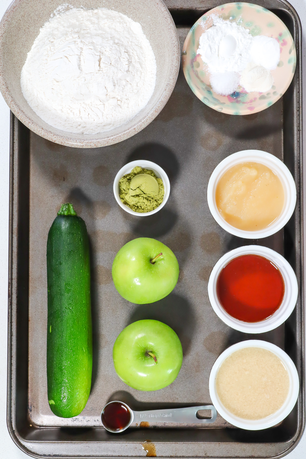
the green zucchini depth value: 48cm
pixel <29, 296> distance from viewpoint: 51cm
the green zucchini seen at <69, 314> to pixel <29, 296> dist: 6cm
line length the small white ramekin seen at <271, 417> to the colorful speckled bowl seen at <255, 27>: 43cm
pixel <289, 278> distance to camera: 48cm
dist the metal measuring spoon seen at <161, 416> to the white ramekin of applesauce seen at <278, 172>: 30cm
